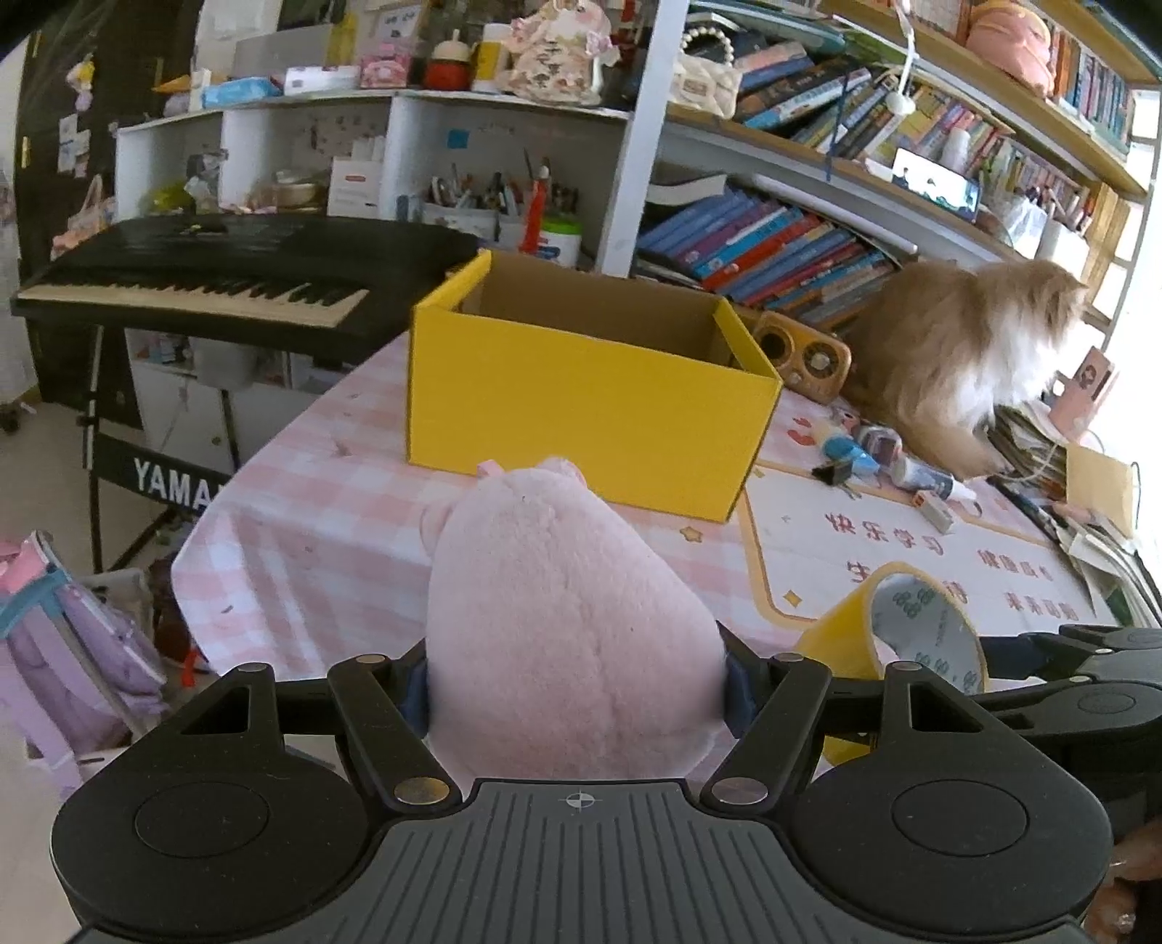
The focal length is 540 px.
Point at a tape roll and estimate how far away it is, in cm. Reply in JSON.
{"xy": [901, 614], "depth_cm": 20.5}
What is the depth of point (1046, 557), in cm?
47.2
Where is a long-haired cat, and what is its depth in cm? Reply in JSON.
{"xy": [945, 346], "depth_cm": 57.1}
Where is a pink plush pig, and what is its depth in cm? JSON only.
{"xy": [574, 660], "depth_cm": 10.5}
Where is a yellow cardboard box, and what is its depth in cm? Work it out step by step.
Location: (534, 359)
Edges: (410, 348), (769, 417)
Span in pixels = sqrt((769 - 410)**2 + (417 - 348)**2) = 366 px
Actual span ~ 23.4 cm
Depth = focal length * actual span / span in pixels = 540 * 23.4 / 366 = 34.5 cm
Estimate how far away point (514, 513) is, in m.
0.119
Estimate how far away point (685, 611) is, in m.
0.116
